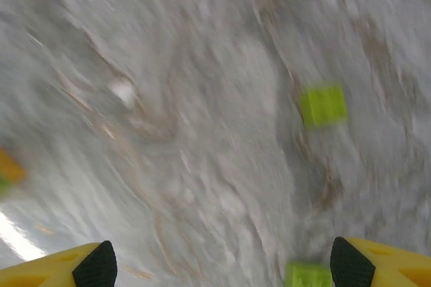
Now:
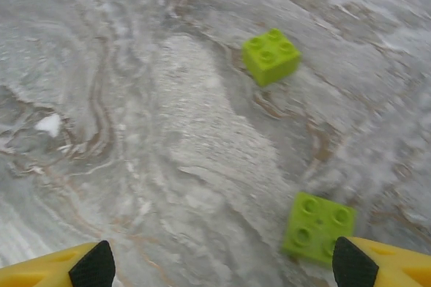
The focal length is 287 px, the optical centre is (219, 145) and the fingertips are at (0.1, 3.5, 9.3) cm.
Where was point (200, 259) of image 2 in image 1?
[218, 248]
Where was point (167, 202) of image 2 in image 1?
[207, 199]
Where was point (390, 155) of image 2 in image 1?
[368, 221]
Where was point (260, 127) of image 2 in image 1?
[291, 165]
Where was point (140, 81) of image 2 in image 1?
[211, 82]
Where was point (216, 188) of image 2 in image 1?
[244, 202]
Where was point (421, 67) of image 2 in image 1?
[425, 162]
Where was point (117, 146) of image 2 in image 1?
[178, 137]
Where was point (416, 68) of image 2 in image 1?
[422, 161]
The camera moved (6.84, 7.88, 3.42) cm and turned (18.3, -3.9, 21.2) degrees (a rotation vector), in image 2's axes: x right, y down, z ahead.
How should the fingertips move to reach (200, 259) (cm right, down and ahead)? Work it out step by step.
Match in image 1: (218, 248)
Lens distortion: small
Corrected for the turn = (218, 248) rotated by (-18.3, 3.9, -21.2) degrees = (303, 356)
Shift in x = 303 - 200 = 103 px
Pixels from centre = 303 - 219 = 84 px
Depth = (focal length × move right - pixels from centre × move ahead) / shift = (287 × 6.84 - 84 × 3.42) / 103 = (1963.08 - 287.28) / 103 = 1675.8 / 103 = 16.3 cm
Right of the camera = (x - centre x) × depth / focal length = (200 - 219) × 16.3 / 287 = -1.1 cm
Down from the camera = (y - centre y) × depth / focal length = (259 - 145) × 16.3 / 287 = 6.5 cm
Offset = (right, down, depth) - fingertips = (-1.1, 6.5, 16.3) - (0.1, 3.5, 9.3) = (-1.2, 3.0, 7.0) cm
Between the fingers? no
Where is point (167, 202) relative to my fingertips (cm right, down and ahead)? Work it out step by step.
Match in image 1: (207, 199)
Lens distortion: small
Corrected for the turn = (207, 199) rotated by (-18.3, 3.9, -21.2) degrees = (267, 299)
Shift in x = 267 - 167 = 100 px
Pixels from centre = 267 - 219 = 48 px
Depth = (focal length × move right - pixels from centre × move ahead) / shift = (287 × 6.84 - 48 × 3.42) / 100 = (1963.08 - 164.16) / 100 = 1798.92 / 100 = 18.0 cm
Right of the camera = (x - centre x) × depth / focal length = (167 - 219) × 18.0 / 287 = -3.3 cm
Down from the camera = (y - centre y) × depth / focal length = (202 - 145) × 18.0 / 287 = 3.6 cm
Offset = (right, down, depth) - fingertips = (-3.3, 3.6, 18.0) - (0.1, 3.5, 9.3) = (-3.4, 0.1, 8.7) cm
Between the fingers? no
